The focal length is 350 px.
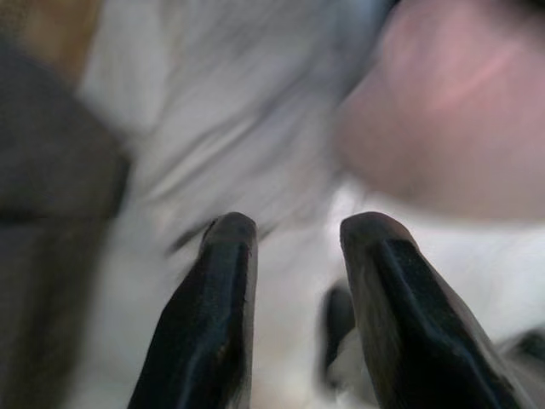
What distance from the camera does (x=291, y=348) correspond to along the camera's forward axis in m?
0.609

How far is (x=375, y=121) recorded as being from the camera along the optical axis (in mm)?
444

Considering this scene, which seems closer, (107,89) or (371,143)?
(371,143)

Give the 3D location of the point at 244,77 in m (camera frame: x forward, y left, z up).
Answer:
(0.644, 0.055, 0.230)

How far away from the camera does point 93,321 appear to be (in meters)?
0.706

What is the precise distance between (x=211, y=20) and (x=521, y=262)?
2.324 ft

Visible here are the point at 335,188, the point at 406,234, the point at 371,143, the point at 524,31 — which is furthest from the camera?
the point at 335,188

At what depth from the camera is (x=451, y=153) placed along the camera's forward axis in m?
0.404

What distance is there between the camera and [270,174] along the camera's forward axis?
0.629m

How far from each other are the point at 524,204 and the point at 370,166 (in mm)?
211

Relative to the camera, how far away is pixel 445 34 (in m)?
0.325

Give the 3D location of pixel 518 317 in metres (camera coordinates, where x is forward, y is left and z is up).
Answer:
(0.583, -0.413, -0.196)

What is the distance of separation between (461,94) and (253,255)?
342 millimetres

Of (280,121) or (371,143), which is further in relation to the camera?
(280,121)

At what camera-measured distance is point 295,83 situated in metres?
0.637

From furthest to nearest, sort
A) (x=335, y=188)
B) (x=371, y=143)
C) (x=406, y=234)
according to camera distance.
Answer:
(x=335, y=188)
(x=371, y=143)
(x=406, y=234)

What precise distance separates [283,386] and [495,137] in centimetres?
50.9

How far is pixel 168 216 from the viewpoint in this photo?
0.641 meters

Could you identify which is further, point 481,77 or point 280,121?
point 280,121

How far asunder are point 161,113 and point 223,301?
65.7 cm

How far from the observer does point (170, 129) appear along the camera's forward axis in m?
0.652

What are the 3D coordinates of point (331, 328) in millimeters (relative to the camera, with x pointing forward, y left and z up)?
(600, -99, -219)

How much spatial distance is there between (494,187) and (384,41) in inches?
8.99
